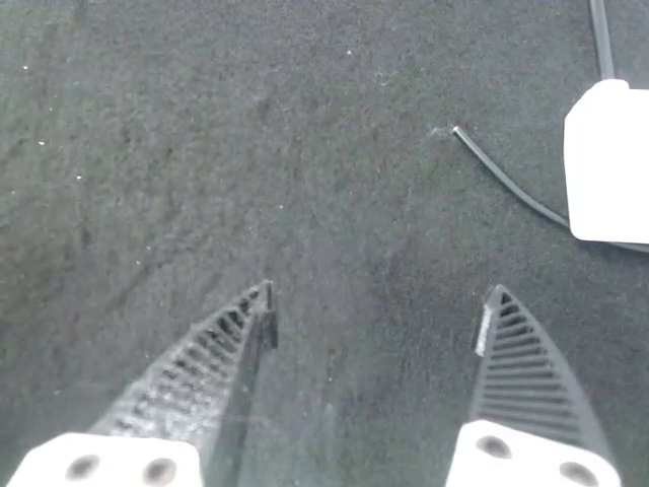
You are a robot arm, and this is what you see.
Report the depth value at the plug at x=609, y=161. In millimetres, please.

158 mm.

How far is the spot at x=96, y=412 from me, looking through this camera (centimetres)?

Close to 16.7 cm.

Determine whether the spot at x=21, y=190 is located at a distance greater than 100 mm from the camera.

Yes.

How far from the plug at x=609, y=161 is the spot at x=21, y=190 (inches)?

That's roughly 8.8 in.

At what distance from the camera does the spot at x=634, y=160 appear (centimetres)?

I'd say 15.6 cm.

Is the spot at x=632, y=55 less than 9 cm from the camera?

No.

